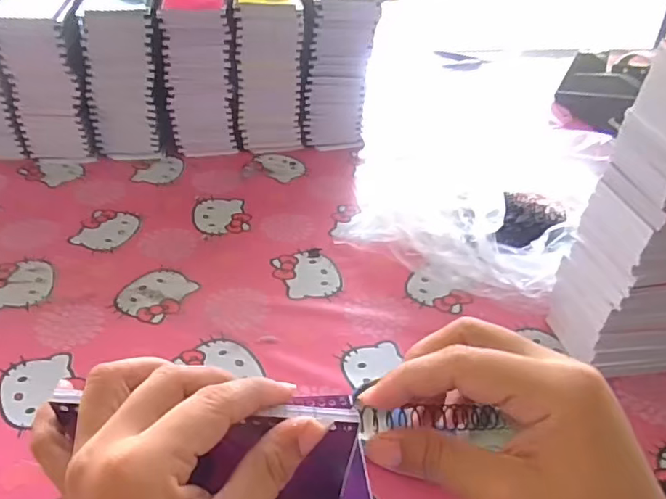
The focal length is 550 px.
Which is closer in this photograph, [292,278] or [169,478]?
[169,478]

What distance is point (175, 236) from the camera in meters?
0.665

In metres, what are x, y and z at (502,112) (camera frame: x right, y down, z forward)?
(0.317, -0.260, 1.107)

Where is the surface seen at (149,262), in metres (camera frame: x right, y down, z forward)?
(-0.216, 0.015, 0.622)

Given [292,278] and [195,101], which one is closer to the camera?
[292,278]

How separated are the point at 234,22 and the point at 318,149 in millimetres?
227

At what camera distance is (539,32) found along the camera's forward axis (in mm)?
1916

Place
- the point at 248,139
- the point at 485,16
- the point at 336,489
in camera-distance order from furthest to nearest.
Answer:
the point at 485,16 → the point at 248,139 → the point at 336,489

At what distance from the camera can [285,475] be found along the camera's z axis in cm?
21.1

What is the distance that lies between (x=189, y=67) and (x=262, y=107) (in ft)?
0.386

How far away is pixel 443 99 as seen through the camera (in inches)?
46.28

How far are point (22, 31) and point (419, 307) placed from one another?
1.945 ft

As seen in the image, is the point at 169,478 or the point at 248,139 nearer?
the point at 169,478

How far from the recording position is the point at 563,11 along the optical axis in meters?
1.900

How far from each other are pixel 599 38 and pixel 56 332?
78.27 inches

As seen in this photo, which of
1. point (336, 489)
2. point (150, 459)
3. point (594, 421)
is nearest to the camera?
point (150, 459)

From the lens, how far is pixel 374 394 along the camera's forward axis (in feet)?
0.735

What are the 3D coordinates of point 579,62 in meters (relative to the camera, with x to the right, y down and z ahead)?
(0.425, -0.326, 1.031)

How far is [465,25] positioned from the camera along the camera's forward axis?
73.38 inches

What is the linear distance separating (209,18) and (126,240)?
1.016 feet

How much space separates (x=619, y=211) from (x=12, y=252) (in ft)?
2.061

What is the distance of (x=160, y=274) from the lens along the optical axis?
1.979 ft

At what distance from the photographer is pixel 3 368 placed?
18.94 inches
